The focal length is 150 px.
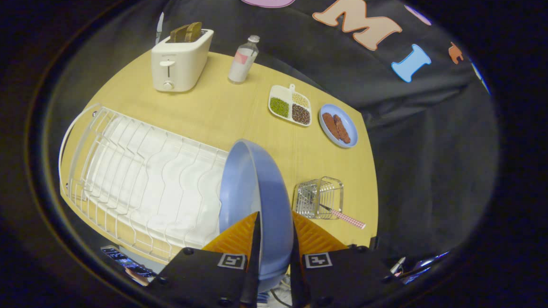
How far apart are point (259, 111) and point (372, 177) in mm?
543

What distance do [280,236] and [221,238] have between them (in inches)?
1.63

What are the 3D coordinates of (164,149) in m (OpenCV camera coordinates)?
(-0.232, -0.011, 0.270)

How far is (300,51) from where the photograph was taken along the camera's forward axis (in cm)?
58.2

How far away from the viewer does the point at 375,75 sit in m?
0.566

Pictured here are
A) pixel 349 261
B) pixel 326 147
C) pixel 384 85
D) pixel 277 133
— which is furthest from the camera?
pixel 384 85

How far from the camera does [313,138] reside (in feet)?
1.568

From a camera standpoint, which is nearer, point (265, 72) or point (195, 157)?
point (195, 157)

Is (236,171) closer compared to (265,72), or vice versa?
(236,171)

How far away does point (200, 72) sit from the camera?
1.275ft

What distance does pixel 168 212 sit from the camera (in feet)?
0.744

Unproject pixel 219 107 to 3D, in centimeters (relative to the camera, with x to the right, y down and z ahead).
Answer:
(-14.9, -14.6, 38.7)

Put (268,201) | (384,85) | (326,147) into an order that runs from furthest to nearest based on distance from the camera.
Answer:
1. (384,85)
2. (326,147)
3. (268,201)

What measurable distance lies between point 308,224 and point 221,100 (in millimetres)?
418

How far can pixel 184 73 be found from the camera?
0.967 feet

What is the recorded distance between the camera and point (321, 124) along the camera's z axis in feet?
1.668

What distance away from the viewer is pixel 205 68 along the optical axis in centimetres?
43.4

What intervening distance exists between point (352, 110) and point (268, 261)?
2.748 ft

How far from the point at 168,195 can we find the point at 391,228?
0.978 meters

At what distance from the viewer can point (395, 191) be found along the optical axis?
71.0 centimetres

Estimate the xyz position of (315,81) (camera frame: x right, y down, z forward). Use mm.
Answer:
(221, -450, 730)

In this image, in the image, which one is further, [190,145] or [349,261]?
[190,145]

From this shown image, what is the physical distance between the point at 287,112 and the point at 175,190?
0.387m
